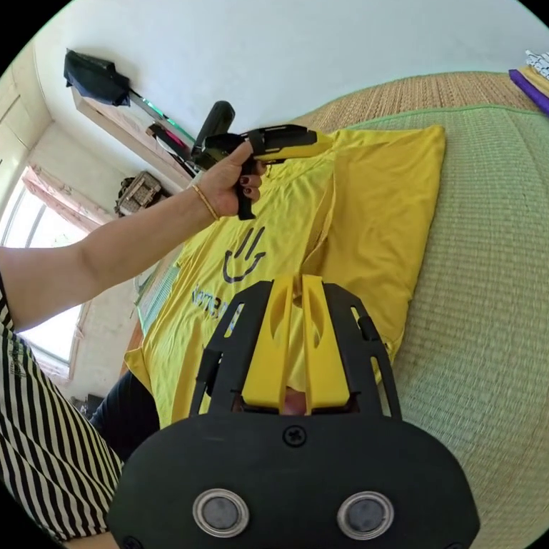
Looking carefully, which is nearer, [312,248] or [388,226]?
[388,226]

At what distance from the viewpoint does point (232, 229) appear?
1.918 feet

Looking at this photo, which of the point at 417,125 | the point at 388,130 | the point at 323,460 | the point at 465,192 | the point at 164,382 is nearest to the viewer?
the point at 323,460

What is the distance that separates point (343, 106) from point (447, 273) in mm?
761

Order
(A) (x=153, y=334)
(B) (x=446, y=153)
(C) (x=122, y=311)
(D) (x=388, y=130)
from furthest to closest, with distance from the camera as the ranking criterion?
(C) (x=122, y=311)
(A) (x=153, y=334)
(D) (x=388, y=130)
(B) (x=446, y=153)

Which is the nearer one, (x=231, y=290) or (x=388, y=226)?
(x=388, y=226)

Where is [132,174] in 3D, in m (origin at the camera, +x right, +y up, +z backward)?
(-2.342, 1.616, -2.599)

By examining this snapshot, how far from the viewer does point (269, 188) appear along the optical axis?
563mm

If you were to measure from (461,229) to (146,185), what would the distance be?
3.315m

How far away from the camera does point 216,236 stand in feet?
2.139

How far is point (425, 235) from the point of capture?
0.195 metres

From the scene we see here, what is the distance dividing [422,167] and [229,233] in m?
0.511

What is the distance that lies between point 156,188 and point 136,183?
325 mm

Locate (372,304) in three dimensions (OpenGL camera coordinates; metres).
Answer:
(0.102, -0.031, -0.191)

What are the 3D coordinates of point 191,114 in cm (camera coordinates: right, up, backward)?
(-63.1, 115.4, -113.1)

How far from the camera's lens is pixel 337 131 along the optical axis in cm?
42.0

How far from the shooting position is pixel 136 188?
2.340 meters

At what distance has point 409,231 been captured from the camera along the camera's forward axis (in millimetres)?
203

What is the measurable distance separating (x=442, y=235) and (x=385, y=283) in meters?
0.106

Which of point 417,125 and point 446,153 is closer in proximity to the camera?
point 446,153

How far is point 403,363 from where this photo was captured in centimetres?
15.7

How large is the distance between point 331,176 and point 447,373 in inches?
15.07

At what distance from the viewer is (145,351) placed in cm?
62.1
